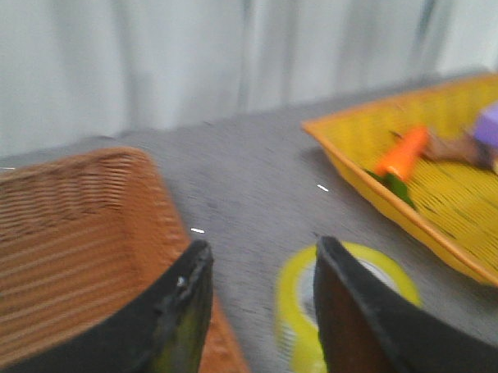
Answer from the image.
If this photo were flipped horizontally, which side would the brown wicker basket at pixel (92, 229) be on, right or left?
Answer:
right
After exchanging the two side halves of this picture, would the right half contain the part of the yellow basket at pixel (469, 218)?
Answer:
no
In a per-half count of items, which half's total, left or right, does the yellow basket at pixel (469, 218) add to?
Answer:
right
